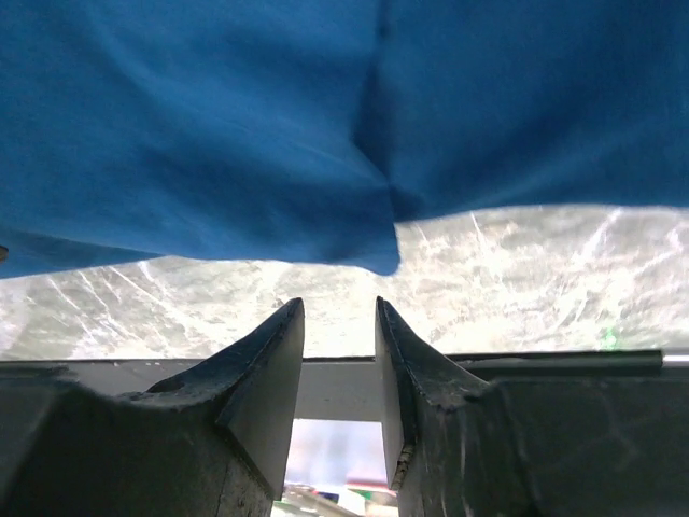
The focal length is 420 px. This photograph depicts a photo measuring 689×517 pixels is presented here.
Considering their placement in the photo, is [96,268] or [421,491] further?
[96,268]

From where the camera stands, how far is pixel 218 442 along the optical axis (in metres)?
0.062

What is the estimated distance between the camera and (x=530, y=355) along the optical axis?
9.73 inches

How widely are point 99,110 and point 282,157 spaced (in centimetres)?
6.0

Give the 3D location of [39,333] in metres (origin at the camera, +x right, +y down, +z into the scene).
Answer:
(-0.272, 0.067, 0.362)

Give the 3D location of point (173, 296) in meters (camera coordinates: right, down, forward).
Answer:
(-0.112, 0.025, 0.263)

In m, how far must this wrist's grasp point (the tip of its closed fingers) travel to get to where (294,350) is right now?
0.025

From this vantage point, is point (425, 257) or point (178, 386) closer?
point (178, 386)

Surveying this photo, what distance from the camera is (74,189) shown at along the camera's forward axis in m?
0.144

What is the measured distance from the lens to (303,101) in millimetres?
124

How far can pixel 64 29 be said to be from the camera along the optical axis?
4.72 inches

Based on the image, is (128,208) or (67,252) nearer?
(128,208)

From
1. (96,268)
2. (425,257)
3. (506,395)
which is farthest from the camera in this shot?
(96,268)

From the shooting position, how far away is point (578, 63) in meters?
0.107

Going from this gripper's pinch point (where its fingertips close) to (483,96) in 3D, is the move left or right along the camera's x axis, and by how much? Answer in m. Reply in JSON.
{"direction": "right", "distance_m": 0.041}

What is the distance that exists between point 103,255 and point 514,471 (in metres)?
0.240

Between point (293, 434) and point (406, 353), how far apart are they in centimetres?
43.4

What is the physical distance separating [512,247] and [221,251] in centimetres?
11.7

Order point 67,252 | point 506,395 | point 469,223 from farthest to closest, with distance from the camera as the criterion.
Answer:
point 67,252
point 469,223
point 506,395

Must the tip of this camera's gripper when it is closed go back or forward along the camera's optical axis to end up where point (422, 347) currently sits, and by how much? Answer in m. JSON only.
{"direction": "back", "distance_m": 0.051}

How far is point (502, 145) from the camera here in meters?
0.124

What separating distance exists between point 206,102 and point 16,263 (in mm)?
193

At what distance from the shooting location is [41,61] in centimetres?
12.5

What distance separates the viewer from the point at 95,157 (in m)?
0.141

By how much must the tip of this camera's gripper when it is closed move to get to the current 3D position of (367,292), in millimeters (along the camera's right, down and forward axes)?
(13, 0, 73)

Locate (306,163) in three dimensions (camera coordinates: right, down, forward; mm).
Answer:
(-16, -31, 142)

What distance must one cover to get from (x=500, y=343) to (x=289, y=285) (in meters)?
0.124
